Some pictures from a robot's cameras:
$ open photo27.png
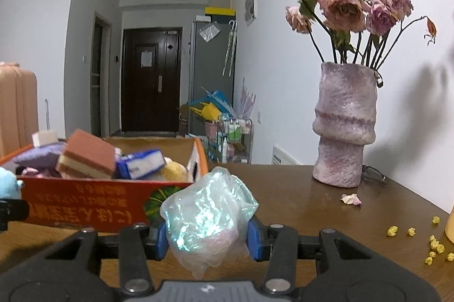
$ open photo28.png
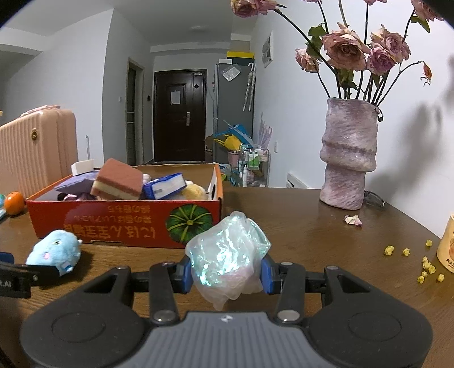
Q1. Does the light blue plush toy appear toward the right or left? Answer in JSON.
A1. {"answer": "left"}

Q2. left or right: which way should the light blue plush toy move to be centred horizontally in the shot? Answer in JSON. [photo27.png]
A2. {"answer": "right"}

